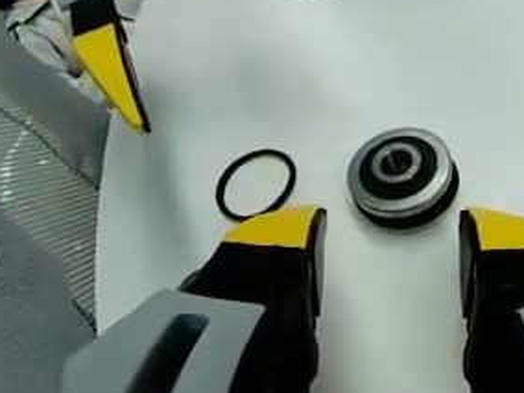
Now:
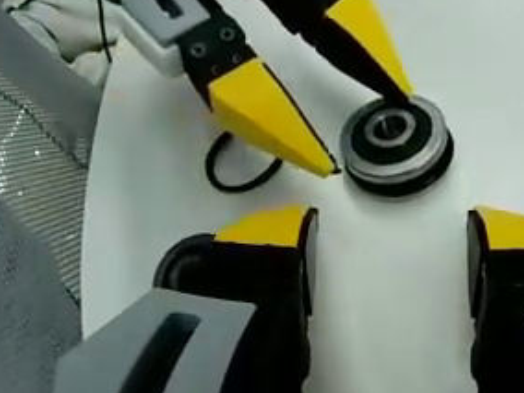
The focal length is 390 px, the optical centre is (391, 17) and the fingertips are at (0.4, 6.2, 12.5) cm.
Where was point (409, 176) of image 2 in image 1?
[415, 210]
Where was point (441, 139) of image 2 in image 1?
[447, 173]
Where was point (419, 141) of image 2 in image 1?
[425, 176]
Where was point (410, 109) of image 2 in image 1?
[416, 144]
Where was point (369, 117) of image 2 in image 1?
[376, 151]
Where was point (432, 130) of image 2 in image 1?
[438, 164]
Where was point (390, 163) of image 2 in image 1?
[397, 198]
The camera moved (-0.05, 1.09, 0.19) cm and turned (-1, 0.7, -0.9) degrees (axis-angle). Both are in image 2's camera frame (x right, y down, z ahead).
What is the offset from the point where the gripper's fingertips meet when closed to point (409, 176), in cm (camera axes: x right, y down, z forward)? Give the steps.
In image 1: (415, 210)
Lens distortion: too large to triangulate
Depth ≈ 12.8 cm
Right of the camera ≈ 0.6 cm
Down from the camera ≈ 5.5 cm
Offset = (right, down, depth) - fingertips = (0.6, 5.5, 12.8) - (0.4, 6.2, 12.5) = (0.2, -0.7, 0.3) cm
Would closing now pinch that exact spot? yes
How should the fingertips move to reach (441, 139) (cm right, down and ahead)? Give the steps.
In image 1: (447, 173)
Lens distortion: too large to triangulate
Depth ≈ 13.7 cm
Right of the camera ≈ 1.9 cm
Down from the camera ≈ 4.5 cm
Offset = (right, down, depth) - fingertips = (1.9, 4.5, 13.7) - (0.4, 6.2, 12.5) = (1.5, -1.7, 1.2) cm
Would closing now pinch that exact spot? maybe
